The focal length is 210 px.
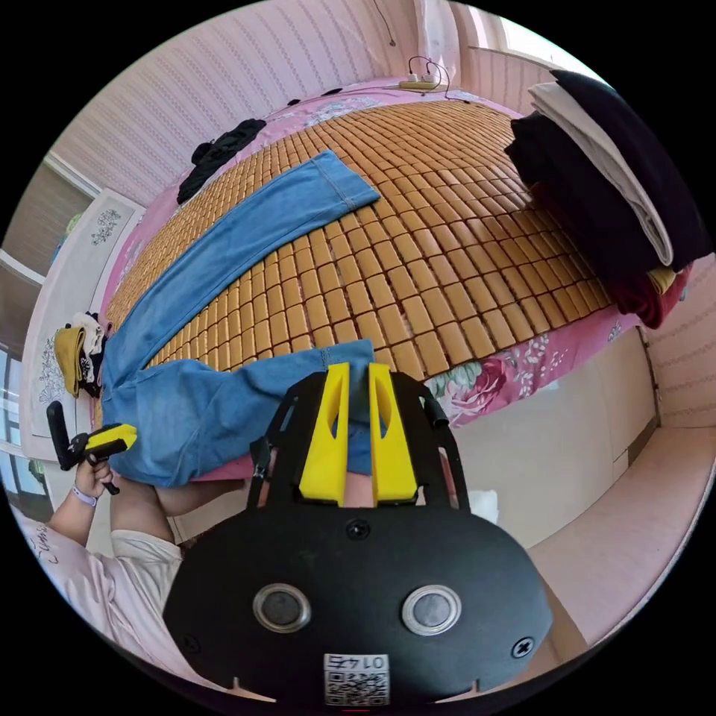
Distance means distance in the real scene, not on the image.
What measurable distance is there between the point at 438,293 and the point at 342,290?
0.102 m

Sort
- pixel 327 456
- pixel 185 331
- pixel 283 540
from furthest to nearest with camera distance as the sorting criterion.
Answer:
pixel 185 331 > pixel 327 456 > pixel 283 540

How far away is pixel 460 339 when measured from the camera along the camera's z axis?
7.07 inches

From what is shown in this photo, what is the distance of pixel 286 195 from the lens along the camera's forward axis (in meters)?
0.289

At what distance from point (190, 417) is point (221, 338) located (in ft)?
0.405

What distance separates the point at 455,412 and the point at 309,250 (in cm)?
25.6

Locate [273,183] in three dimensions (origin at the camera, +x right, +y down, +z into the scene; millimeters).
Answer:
(-172, -364, 307)

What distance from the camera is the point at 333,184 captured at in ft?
0.845

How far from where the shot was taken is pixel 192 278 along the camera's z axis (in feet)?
1.033

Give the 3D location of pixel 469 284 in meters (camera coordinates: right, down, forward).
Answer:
(0.113, -0.081, 0.187)

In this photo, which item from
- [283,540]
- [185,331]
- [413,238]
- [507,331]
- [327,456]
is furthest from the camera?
[185,331]

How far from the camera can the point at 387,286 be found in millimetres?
207

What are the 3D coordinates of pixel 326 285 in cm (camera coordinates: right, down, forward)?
(-3.7, -9.0, 22.6)

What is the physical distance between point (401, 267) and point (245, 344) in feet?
0.674

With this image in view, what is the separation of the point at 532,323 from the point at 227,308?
38.0cm

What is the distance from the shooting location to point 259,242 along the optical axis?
26.5 centimetres

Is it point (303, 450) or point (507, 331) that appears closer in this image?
point (303, 450)

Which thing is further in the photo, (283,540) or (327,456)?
(327,456)

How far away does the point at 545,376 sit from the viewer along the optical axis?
0.175 m

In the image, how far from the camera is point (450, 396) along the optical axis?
0.184 m

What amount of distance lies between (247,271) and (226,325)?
0.087 metres

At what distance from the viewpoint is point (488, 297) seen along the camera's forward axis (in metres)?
0.180

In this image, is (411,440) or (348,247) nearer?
(411,440)
